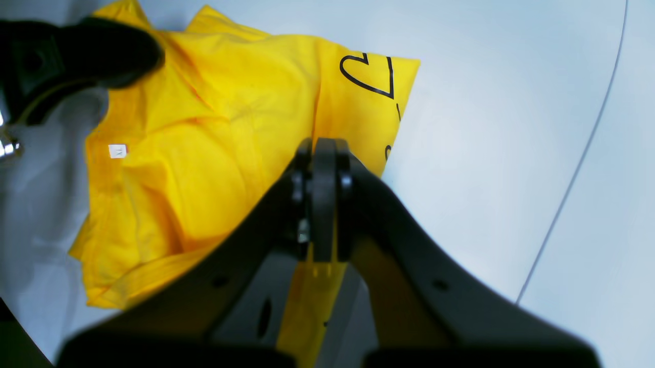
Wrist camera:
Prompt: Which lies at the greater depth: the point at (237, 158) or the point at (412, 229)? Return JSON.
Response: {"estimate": "point at (237, 158)"}

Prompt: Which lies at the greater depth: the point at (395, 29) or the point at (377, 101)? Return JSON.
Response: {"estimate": "point at (395, 29)"}

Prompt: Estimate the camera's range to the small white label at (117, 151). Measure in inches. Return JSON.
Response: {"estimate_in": 8.3}

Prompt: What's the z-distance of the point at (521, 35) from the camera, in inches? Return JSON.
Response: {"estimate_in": 8.4}

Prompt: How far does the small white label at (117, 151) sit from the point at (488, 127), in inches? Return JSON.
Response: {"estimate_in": 10.9}

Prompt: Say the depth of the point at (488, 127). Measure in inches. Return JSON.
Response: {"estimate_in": 8.1}

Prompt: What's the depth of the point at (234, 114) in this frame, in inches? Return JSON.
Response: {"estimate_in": 8.2}

